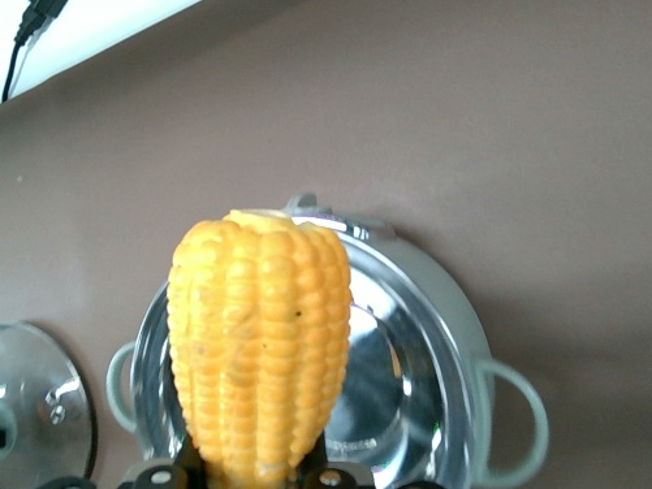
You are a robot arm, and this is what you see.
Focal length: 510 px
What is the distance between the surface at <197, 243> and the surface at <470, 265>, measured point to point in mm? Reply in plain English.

It comes to 324mm.

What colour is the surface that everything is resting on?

The surface is a greyish brown.

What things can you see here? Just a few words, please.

Corn, a two-handled pot, a lid, a black cable, gripper parts

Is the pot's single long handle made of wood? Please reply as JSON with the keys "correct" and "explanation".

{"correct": false, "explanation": "The pot doesn't have a single long wooden handle; it has two pale loop handles, one on each side."}

